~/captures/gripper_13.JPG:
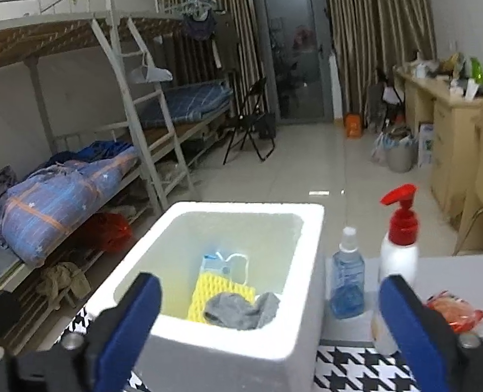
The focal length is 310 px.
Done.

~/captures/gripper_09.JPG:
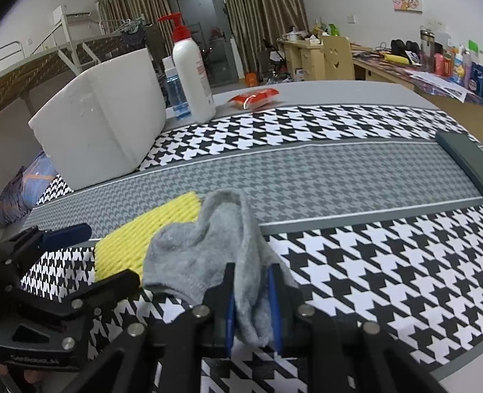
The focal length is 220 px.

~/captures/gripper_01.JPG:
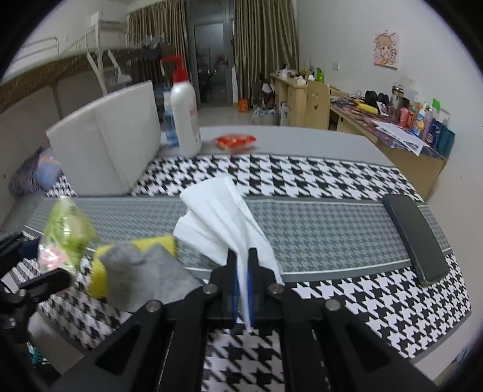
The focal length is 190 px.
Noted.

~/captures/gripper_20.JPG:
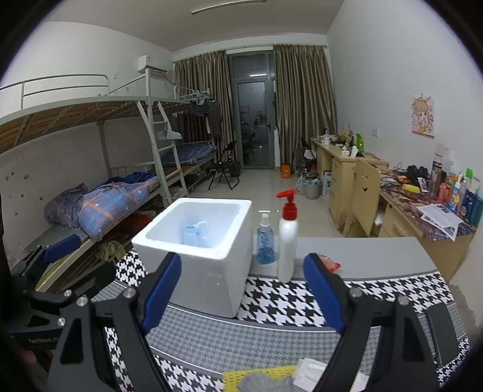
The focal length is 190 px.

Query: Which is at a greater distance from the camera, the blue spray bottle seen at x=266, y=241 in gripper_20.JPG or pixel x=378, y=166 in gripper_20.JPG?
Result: pixel x=378, y=166 in gripper_20.JPG
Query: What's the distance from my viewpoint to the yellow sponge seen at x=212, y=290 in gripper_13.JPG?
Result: 323 millimeters
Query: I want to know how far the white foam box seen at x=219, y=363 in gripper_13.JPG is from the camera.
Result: 182 millimeters
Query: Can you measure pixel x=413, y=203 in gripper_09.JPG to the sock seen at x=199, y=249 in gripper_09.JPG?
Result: 175 millimeters
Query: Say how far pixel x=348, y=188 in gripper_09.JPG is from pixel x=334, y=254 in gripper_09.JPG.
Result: 67 millimeters
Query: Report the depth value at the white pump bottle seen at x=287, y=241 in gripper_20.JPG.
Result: 324 millimeters
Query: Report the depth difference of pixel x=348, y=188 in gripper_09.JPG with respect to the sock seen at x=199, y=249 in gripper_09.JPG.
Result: 39 millimeters
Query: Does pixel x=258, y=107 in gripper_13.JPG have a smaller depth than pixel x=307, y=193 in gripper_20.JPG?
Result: no
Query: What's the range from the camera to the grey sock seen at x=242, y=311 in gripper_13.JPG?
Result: 300 millimeters
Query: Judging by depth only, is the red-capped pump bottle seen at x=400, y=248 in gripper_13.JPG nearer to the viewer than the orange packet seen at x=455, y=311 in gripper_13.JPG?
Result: yes
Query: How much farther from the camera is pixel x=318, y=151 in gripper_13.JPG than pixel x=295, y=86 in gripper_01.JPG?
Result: 1544 millimeters
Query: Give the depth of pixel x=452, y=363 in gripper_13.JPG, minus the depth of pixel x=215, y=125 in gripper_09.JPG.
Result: -259 millimeters
